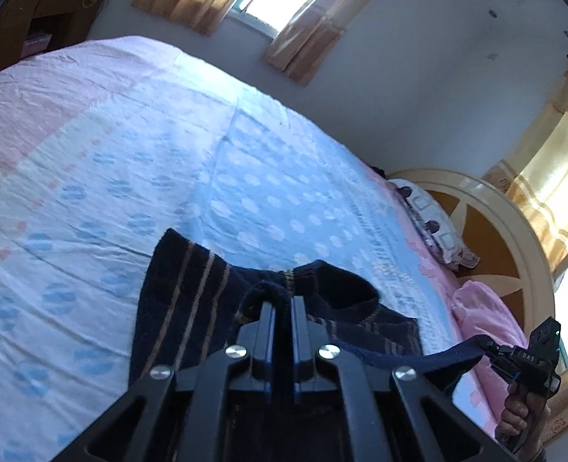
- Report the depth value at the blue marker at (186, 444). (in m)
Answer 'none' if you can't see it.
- none
- distance camera the dark navy knit garment at (182, 289)
(in m)
Answer 'none' if you can't see it.
- Measured from the camera, the dark navy knit garment at (182, 289) is 0.178 m away.
- Report the depth value at the bed at (129, 148). (in m)
Answer 'none' if you can't see it.
- Relative to the camera, the bed at (129, 148) sits at a depth of 0.274 m.
